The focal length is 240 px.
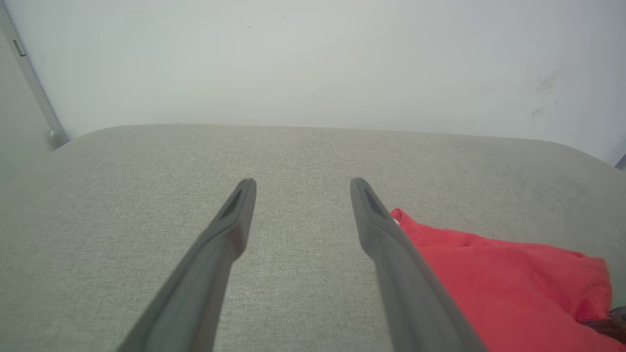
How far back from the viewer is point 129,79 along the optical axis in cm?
59.1

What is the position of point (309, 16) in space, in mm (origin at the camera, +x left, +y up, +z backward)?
(8, 342, -544)

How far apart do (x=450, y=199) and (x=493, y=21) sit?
0.56 meters

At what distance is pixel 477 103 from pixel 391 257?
0.79m

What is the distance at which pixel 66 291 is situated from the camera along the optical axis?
0.577 ft

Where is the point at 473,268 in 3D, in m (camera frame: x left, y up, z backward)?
(-0.145, -0.094, -0.214)

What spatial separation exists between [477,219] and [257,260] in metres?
0.25

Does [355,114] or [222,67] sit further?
[355,114]

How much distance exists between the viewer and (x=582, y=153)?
494 millimetres

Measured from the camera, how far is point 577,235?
26.7cm

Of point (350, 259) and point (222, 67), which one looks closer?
point (350, 259)

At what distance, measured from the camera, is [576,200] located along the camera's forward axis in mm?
326

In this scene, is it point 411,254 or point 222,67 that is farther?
point 222,67

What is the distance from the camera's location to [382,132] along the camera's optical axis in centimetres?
48.6

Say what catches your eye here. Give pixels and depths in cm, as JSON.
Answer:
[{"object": "garment", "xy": [499, 283], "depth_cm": 20.7}]

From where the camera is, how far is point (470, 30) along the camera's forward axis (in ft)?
1.91

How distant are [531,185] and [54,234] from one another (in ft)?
1.94

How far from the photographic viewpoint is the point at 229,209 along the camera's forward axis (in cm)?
8.7
